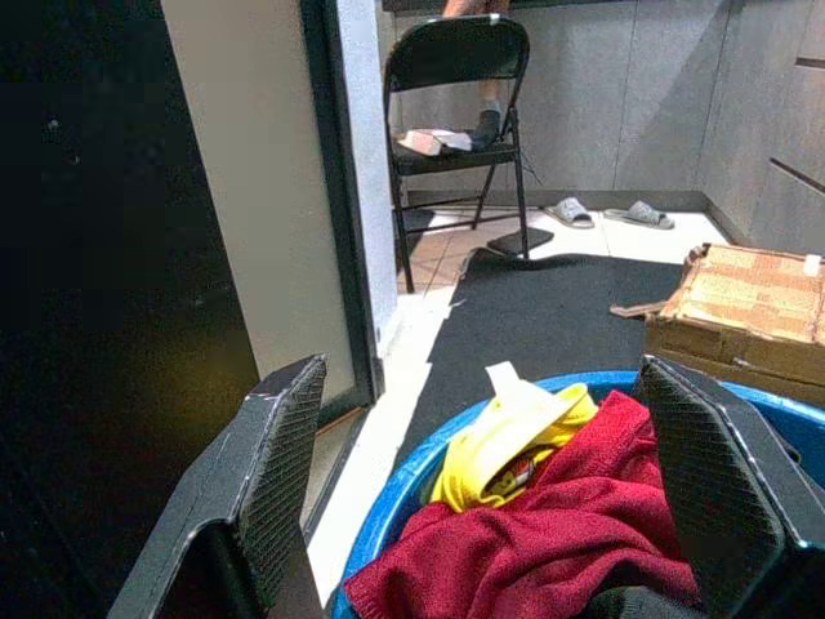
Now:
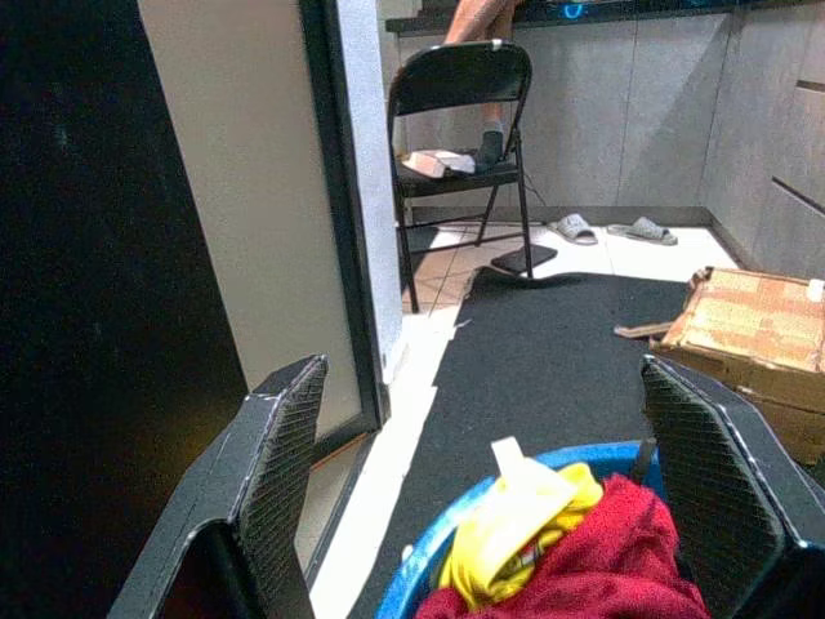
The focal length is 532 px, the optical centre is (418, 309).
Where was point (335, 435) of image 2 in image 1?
[329, 407]
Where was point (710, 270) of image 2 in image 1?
[707, 246]
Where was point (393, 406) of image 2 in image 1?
[387, 382]
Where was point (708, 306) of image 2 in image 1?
[705, 280]
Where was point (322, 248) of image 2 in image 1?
[316, 215]
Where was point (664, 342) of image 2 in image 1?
[660, 315]
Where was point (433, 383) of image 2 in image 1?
[428, 360]
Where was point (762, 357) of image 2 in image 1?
[758, 330]
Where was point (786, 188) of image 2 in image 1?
[784, 168]
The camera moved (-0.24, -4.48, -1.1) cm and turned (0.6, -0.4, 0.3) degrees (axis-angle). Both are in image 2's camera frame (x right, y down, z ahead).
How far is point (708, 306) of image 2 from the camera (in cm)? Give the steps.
In image 1: (705, 280)
Lens distortion: small
Without the rotation = (705, 280) rotated by (-0.6, 0.4, -0.3) degrees = (710, 284)
Parallax in y = 284 - 306 = -22 px
Pixels from centre = 284 - 309 = -25 px
Depth = (focal length * move down - pixels from centre * move ahead) / parallax = (532 * (-4.48) - (-25) * (-1.1)) / (-22) = (-2383.36 - 27.5) / (-22) = -2410.86 / (-22) = 109.6 cm
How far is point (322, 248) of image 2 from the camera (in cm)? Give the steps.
In image 1: (316, 215)
Lens distortion: small
Without the rotation = (316, 215) rotated by (-0.6, 0.4, -0.3) degrees = (320, 221)
Parallax in y = 221 - 248 = -27 px
Pixels from centre = 221 - 309 = -88 px
Depth = (focal length * move down - pixels from centre * move ahead) / parallax = (532 * (-4.48) - (-88) * (-1.1)) / (-27) = (-2383.36 - 96.8) / (-27) = -2480.16 / (-27) = 91.9 cm
